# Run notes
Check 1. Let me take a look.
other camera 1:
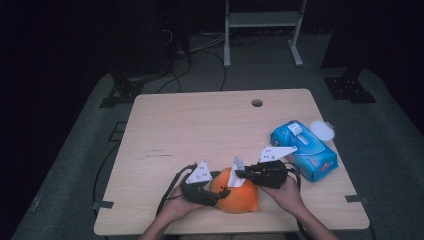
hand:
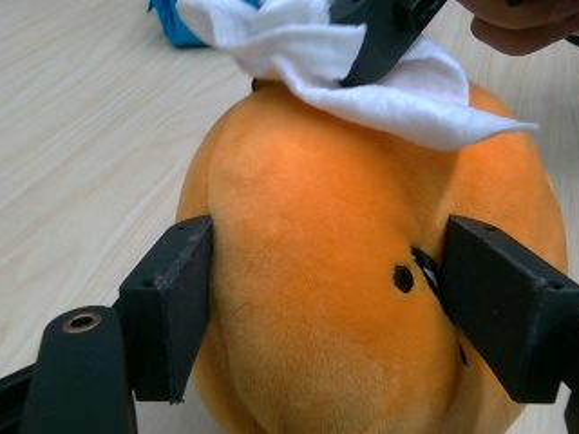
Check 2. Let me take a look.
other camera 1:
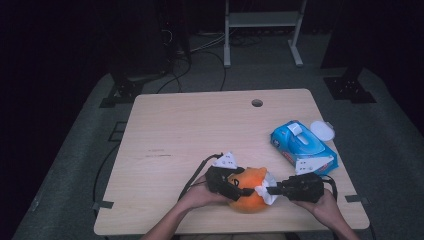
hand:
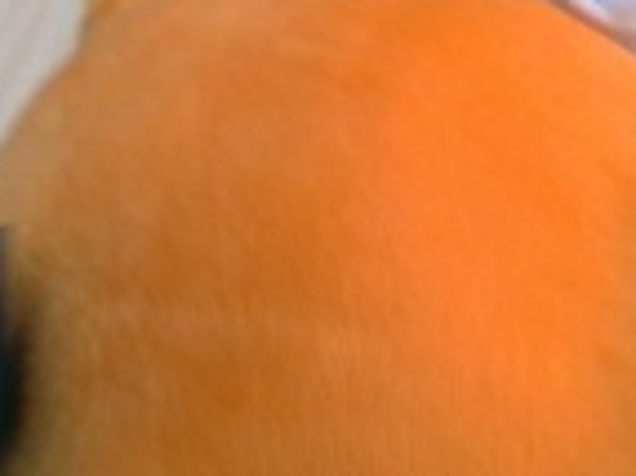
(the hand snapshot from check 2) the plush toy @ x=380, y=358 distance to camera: 8.5 cm.
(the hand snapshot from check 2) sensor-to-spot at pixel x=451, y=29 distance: 9.9 cm.
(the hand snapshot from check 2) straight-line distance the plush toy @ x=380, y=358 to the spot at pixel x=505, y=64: 3.5 cm.
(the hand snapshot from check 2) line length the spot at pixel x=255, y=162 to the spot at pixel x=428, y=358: 2.5 cm.
